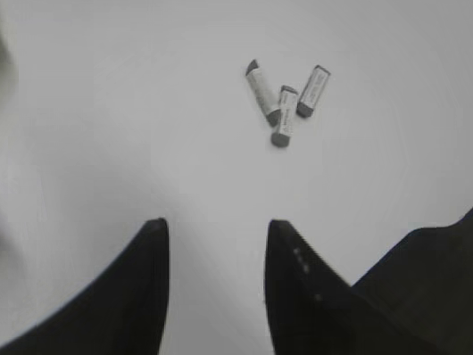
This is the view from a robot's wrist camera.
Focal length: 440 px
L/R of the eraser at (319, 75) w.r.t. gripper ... Right.
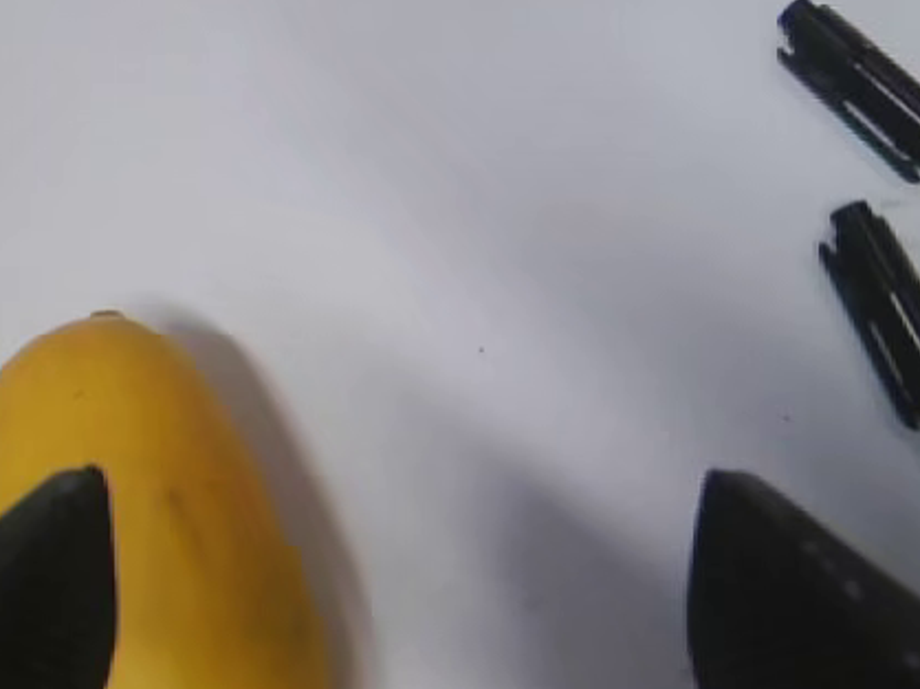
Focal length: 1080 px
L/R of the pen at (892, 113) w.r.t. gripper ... Right.
